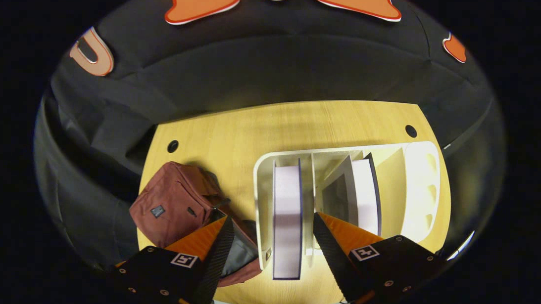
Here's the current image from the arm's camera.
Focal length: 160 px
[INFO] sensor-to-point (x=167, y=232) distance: 28 cm.
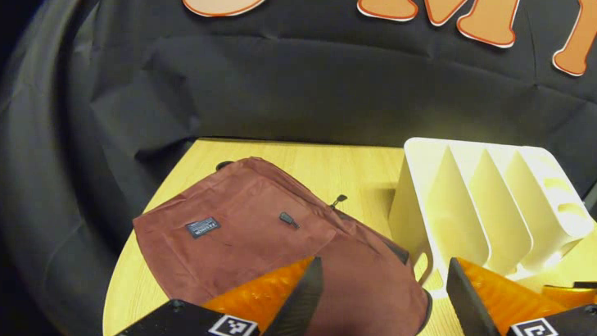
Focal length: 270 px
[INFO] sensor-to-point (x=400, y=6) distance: 38 cm.
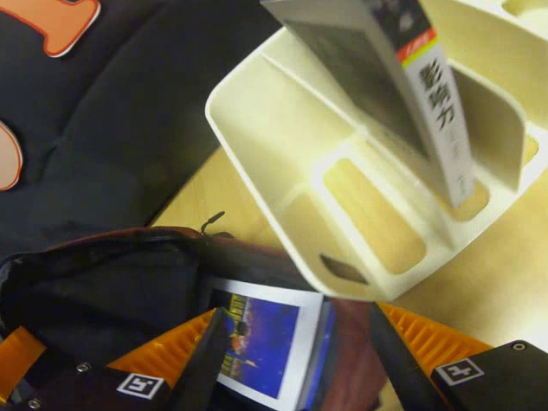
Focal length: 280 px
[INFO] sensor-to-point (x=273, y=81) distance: 26 cm.
